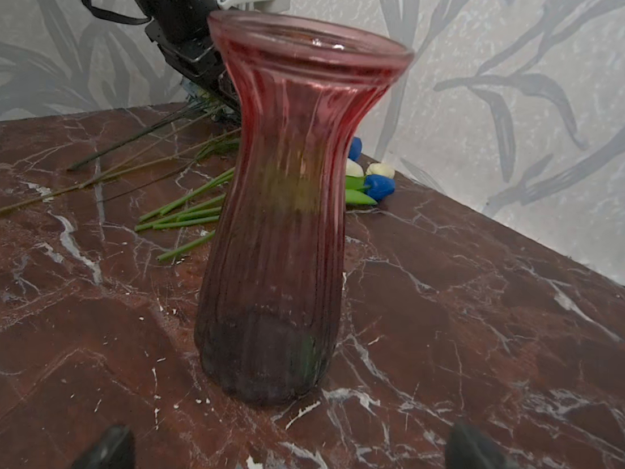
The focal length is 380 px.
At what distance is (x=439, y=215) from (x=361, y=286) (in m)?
0.21

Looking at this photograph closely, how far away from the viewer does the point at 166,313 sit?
1.020 feet

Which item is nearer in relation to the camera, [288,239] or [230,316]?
[288,239]

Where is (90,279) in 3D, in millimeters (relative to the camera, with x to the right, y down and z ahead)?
(-196, 37, 323)

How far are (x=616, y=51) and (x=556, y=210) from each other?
0.19 m

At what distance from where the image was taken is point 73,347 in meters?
0.27

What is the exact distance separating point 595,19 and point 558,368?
1.261 feet

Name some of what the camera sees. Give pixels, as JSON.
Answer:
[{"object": "ribbed pink glass vase", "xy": [280, 208]}]

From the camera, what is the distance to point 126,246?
0.36 metres

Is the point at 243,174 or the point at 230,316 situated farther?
the point at 230,316

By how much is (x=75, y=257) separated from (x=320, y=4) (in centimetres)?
59.9

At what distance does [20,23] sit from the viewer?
1.799 ft

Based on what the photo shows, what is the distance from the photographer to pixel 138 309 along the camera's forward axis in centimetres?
30.9

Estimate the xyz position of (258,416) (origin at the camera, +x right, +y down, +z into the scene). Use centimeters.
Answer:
(-3.8, 11.5, 26.0)

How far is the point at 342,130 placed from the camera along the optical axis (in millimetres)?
180

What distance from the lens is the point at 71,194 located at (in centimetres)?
41.5

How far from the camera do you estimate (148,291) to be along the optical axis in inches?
12.82

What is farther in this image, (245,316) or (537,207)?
(537,207)
